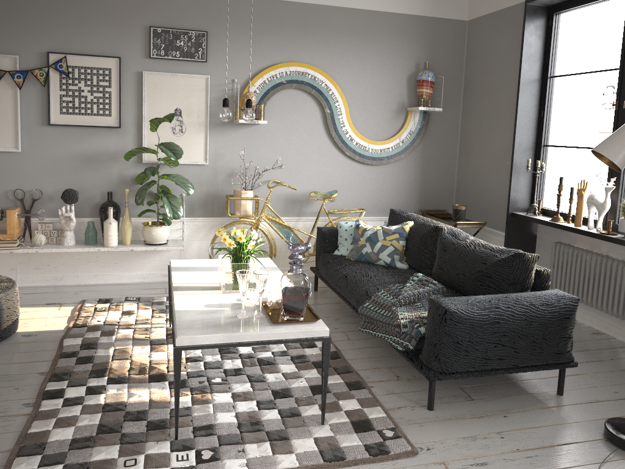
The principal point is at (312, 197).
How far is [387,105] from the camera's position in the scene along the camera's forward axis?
5.40 meters

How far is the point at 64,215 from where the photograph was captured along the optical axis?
4.51 metres

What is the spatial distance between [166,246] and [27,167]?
135 centimetres

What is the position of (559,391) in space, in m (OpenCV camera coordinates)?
(1.41, 1.11, 3.08)

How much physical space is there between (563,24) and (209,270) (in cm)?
369

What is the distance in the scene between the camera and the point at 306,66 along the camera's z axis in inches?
200

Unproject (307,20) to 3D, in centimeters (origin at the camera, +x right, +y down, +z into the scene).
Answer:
(-5, -166, 507)

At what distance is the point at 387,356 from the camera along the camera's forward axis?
11.5 ft

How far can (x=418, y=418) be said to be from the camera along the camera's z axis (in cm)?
276

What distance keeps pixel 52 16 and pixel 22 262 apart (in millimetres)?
2103

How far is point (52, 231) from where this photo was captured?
4.61 metres

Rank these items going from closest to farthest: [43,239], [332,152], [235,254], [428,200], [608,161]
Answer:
[608,161] < [235,254] < [43,239] < [332,152] < [428,200]

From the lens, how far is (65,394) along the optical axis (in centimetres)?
281

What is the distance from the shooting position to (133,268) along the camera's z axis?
4931 mm

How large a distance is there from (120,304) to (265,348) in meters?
1.40

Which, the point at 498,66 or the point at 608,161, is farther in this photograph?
the point at 498,66

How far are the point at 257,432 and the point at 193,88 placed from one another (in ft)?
10.5

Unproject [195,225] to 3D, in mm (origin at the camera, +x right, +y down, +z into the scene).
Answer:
(-1089, 261, 5033)

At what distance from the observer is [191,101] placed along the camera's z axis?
486 centimetres

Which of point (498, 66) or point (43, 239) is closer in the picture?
point (43, 239)

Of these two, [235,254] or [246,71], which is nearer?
[235,254]

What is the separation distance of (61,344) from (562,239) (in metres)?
3.95

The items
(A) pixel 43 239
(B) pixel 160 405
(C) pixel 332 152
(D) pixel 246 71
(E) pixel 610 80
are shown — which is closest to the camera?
(B) pixel 160 405
